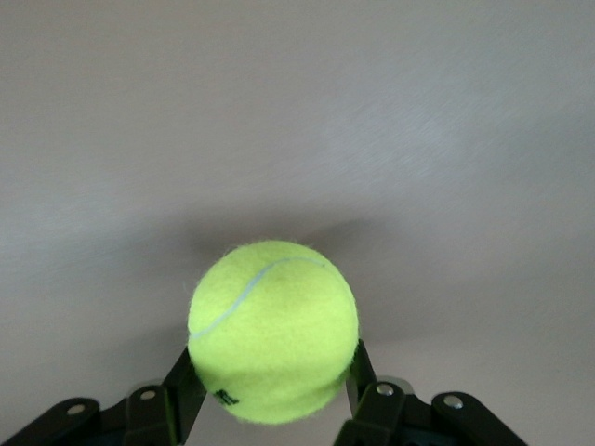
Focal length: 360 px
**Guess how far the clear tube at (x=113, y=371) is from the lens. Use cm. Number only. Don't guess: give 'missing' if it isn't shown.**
missing

**what depth is point (x=575, y=315) at
Use cm. Number only.**
18.5

**Point (x=303, y=147) — depth, in cm? Number only.**
18.4

**Is there a ball in view?**
yes

